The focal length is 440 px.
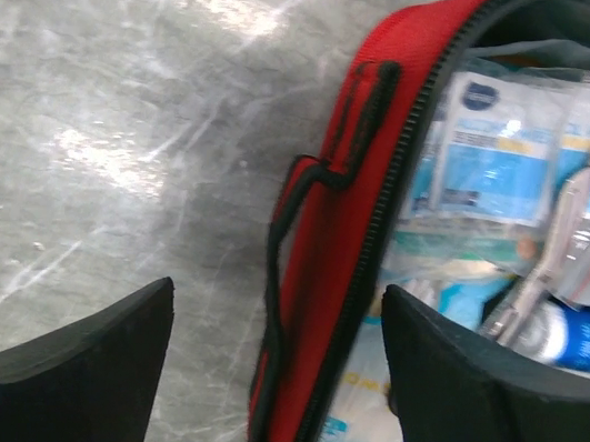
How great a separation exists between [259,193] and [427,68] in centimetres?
10.5

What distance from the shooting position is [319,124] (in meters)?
0.19

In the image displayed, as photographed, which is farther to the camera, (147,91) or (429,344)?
(147,91)

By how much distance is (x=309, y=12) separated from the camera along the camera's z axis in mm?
172

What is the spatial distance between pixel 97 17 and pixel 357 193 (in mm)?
122

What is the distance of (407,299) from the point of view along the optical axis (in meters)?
0.12

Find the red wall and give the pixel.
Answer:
(323, 249)

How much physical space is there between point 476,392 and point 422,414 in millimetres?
34

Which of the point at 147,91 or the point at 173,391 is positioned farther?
the point at 173,391

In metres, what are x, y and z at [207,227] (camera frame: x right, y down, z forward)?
(-0.039, 0.003, 0.195)

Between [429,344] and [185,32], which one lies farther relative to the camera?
[185,32]

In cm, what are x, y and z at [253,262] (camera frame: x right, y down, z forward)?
(-1.9, 2.0, 20.3)

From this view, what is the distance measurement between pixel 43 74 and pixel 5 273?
0.09m

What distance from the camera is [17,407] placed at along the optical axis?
6.5 centimetres

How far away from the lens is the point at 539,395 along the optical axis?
2.15 inches

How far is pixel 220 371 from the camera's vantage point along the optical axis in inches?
8.69

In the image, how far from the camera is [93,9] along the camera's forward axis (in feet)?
0.54

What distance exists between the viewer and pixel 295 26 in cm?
17.3
